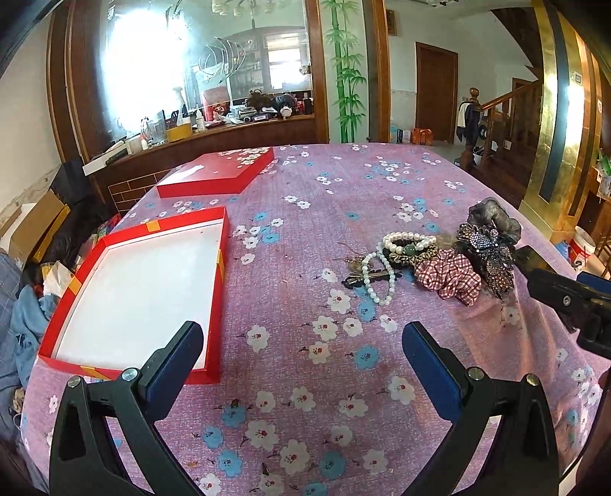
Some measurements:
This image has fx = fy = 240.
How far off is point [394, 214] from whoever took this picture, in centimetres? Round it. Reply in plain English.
The camera is 35 cm from point [394, 214].
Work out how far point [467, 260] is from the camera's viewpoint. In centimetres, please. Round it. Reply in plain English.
The depth is 22 cm.
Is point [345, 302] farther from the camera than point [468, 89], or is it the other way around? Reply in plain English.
That would be point [468, 89].
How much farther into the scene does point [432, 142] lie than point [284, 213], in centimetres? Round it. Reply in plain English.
Roughly 328 cm farther from the camera.
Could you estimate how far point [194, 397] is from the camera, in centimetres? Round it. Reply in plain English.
Approximately 16 cm.
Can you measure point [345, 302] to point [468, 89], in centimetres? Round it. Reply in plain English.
529 cm or so.
